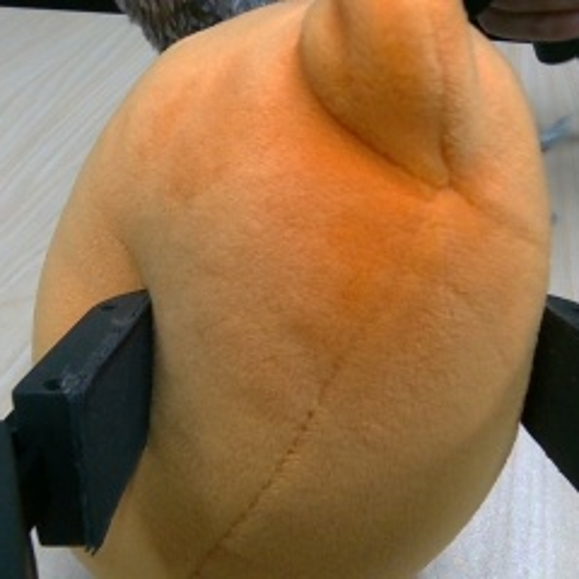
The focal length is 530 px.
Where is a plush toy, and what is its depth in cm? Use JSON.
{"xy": [310, 314], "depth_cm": 7.3}
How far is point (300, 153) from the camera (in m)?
0.07
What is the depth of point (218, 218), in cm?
7.6
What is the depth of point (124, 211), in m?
0.09
